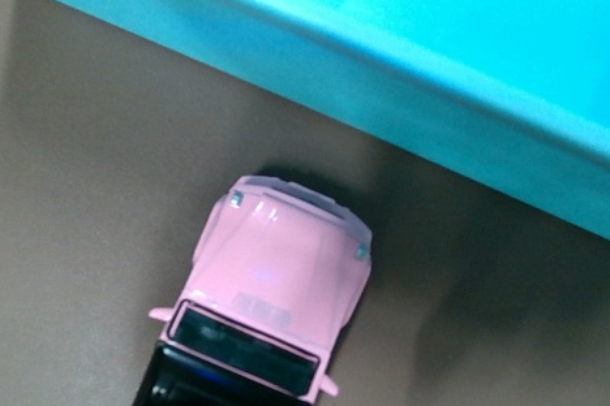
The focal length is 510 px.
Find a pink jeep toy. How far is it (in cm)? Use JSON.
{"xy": [267, 301], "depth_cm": 13.9}
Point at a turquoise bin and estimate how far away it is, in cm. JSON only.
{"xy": [531, 67], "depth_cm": 16.8}
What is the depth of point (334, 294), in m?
0.142
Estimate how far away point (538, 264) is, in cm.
17.3
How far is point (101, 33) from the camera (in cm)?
16.9
